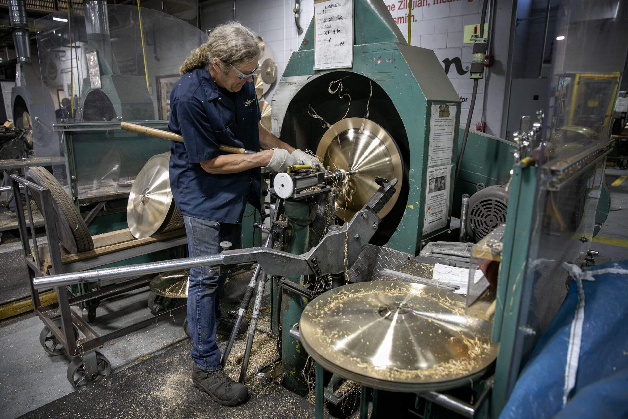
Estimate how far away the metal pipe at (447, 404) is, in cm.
88.4
